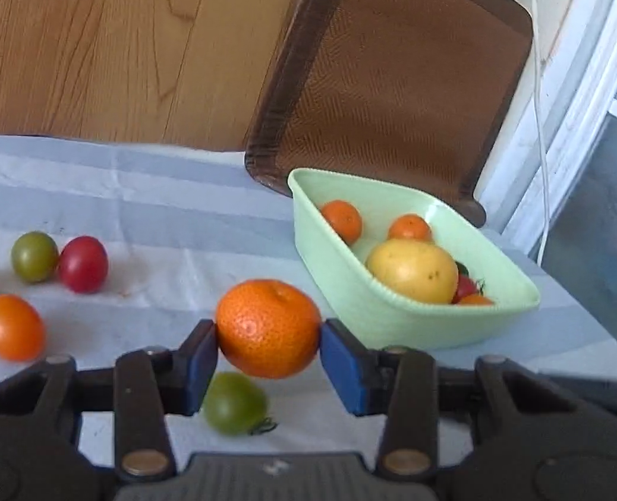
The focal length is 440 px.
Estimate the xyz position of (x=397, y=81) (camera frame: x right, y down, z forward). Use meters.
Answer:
(0.108, -0.198, 0.491)

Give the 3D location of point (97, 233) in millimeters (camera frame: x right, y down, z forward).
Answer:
(-139, -10, 271)

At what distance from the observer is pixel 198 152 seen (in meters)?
0.462

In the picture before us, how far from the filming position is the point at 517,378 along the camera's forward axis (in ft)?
0.293

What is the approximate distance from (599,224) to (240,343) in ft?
2.026

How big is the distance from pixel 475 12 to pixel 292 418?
50.1 cm

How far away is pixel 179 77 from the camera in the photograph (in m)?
0.403

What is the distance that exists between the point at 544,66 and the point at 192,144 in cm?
56.1

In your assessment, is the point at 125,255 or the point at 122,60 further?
the point at 122,60

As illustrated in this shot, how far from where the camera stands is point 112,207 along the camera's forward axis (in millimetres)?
306

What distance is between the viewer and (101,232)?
0.900ft

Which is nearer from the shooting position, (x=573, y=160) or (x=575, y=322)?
(x=575, y=322)

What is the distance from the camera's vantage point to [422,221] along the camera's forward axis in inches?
15.34

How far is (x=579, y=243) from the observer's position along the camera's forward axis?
0.587m

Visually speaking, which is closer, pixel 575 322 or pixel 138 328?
pixel 138 328

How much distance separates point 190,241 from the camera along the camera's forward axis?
305 mm

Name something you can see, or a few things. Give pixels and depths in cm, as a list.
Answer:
- pale green bowl (384, 312): 24.5 cm
- orange tangerine (268, 327): 14.2 cm
- red tomato (84, 264): 21.1 cm
- green tomato (235, 403): 17.8 cm
- large yellow fruit (414, 271): 26.6 cm
- brown woven mat (389, 56): 46.5 cm

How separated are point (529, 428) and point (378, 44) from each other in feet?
1.520
